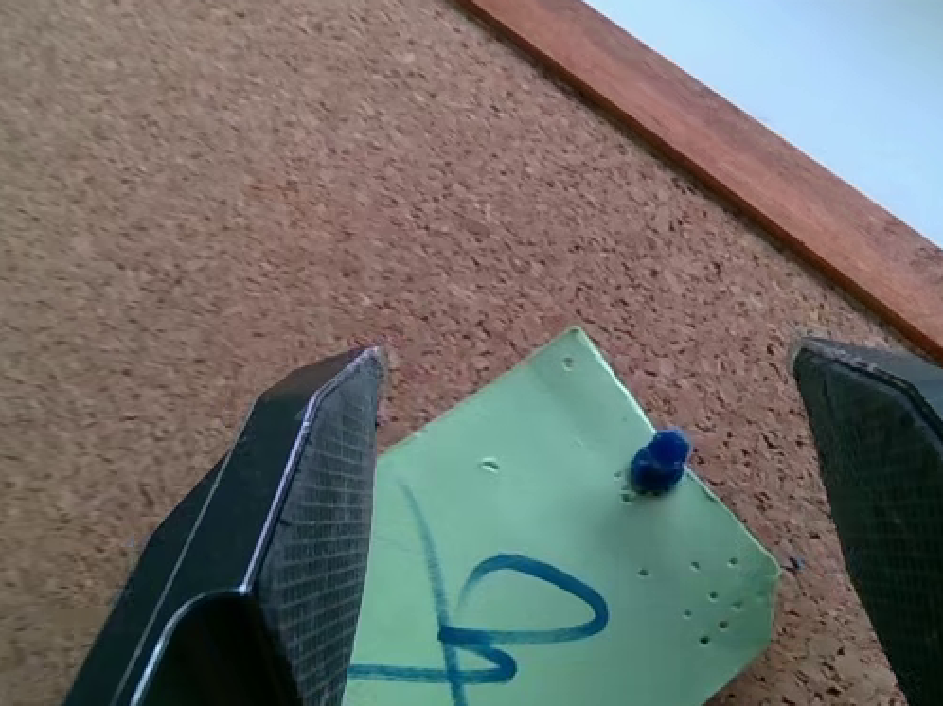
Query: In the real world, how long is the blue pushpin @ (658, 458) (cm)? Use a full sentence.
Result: Tip to tip, the blue pushpin @ (658, 458) measures about 1.1 centimetres.
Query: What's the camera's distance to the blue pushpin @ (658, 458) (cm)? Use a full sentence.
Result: The distance between the lens and the blue pushpin @ (658, 458) is 10.7 centimetres.
